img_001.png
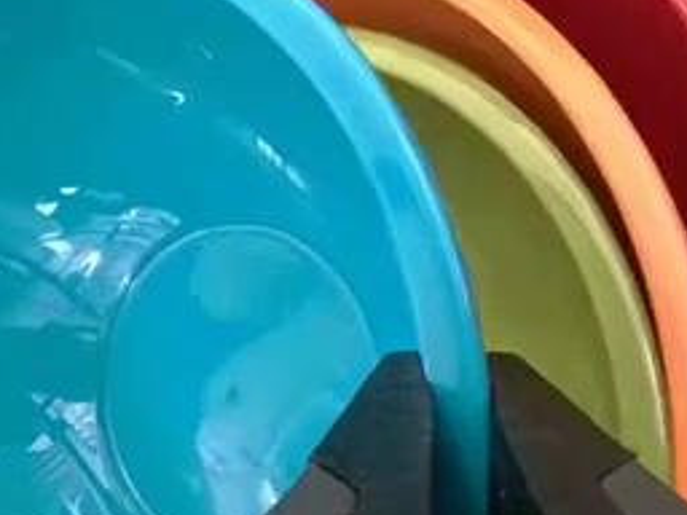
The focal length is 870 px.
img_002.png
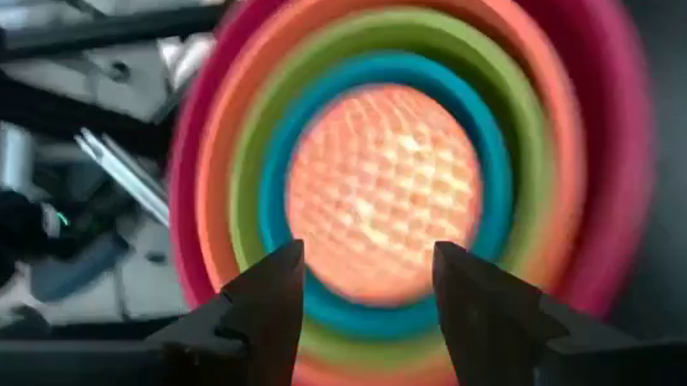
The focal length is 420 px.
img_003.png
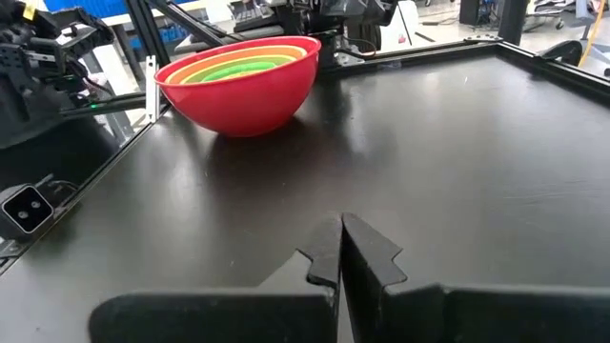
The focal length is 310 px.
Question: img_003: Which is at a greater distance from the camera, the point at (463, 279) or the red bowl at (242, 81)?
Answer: The farther one is the red bowl at (242, 81).

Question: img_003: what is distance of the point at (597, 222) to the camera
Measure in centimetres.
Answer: Approximately 24.1 cm.

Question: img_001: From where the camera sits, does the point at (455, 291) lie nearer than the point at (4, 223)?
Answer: Yes

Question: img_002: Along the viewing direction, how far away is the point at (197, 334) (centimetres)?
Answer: About 5.9 cm from the camera.

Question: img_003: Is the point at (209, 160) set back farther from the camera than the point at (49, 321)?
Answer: Yes

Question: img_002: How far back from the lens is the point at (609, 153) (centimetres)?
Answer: Looks like 16.1 cm.

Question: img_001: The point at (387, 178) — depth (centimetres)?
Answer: Its depth is about 9.7 cm.

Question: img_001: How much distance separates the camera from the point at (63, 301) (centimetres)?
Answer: 18.0 cm from the camera.

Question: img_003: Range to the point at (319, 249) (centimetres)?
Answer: About 7.5 cm from the camera.

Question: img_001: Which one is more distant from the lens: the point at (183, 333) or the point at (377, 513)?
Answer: The point at (183, 333), it's more distant.

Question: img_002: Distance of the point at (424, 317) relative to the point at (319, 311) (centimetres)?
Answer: Straight line: 6.0 cm.

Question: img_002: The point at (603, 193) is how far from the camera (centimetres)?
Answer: Close to 16.1 cm.

